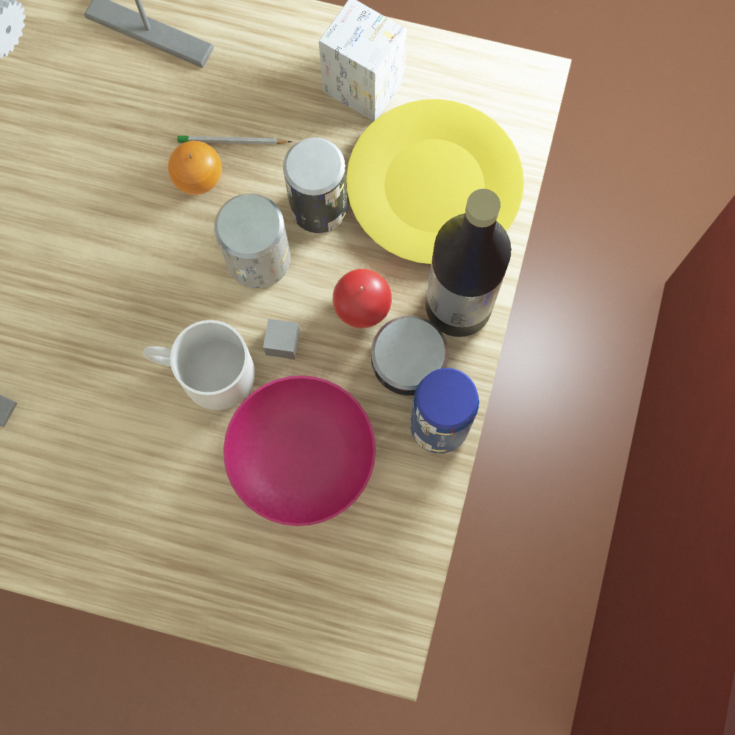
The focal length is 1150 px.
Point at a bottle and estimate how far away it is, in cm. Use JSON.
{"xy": [468, 267], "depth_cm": 109.3}
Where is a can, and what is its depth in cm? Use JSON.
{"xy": [253, 239], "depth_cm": 120.7}
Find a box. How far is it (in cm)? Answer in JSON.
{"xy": [362, 59], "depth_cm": 124.8}
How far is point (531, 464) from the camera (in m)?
1.940
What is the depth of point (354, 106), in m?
1.353
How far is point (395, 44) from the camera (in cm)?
125.2
